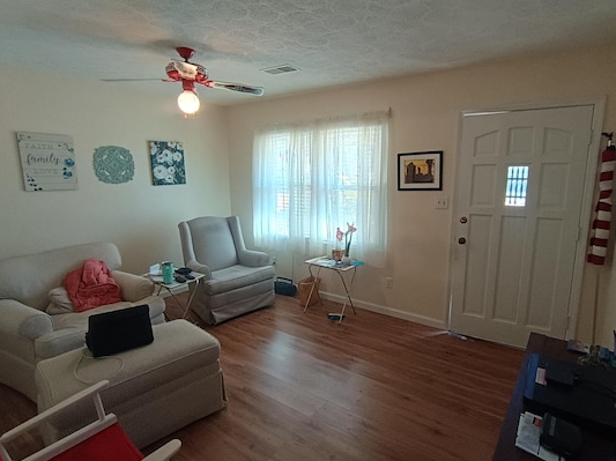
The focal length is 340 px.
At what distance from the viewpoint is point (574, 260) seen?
2593mm

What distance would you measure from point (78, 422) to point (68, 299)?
1.49 m

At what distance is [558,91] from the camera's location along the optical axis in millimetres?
2537

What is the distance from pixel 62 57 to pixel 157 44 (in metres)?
0.91

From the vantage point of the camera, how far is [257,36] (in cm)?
229

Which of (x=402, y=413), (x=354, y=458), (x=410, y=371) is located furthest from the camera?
(x=410, y=371)

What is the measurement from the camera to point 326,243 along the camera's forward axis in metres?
4.02

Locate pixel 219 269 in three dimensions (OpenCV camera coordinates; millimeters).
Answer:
(-1035, 459, 3966)

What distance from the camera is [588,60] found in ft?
7.89

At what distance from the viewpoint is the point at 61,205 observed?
3387 millimetres

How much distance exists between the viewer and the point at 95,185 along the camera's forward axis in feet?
11.8

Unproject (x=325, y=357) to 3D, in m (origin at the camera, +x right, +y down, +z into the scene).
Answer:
(0.15, 1.08, 2.85)

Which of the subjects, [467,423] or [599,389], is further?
[467,423]

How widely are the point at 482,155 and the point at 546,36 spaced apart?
945mm

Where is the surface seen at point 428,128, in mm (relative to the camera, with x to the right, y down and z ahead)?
(1149, -970, 3170)

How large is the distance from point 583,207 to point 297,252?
295cm

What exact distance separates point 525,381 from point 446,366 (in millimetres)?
1188

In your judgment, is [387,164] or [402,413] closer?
[402,413]

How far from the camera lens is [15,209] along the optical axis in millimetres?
3106

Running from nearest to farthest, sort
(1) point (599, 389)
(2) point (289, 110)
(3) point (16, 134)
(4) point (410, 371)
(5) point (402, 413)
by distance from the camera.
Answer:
(1) point (599, 389) → (5) point (402, 413) → (4) point (410, 371) → (3) point (16, 134) → (2) point (289, 110)

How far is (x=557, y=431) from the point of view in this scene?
3.91 ft

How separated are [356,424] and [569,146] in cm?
256
